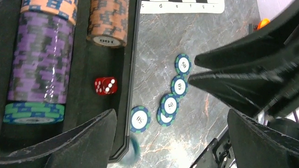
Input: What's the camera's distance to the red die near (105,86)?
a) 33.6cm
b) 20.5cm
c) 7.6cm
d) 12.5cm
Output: b
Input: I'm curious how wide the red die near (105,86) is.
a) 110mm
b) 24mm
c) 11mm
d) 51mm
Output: b
